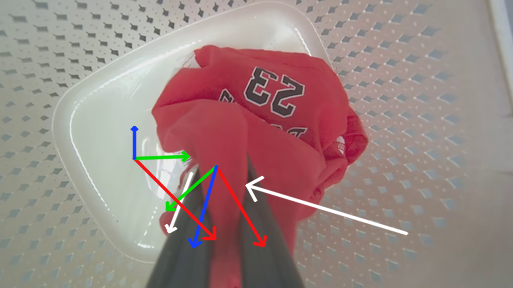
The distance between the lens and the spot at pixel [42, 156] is 0.174 meters.
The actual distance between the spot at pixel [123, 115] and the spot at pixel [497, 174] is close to 0.269 meters.
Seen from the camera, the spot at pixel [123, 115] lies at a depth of 0.223 meters.
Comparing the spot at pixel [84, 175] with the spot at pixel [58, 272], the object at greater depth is the spot at pixel [84, 175].
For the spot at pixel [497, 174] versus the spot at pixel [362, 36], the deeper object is the spot at pixel [362, 36].
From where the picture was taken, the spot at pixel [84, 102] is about 0.209 meters away.
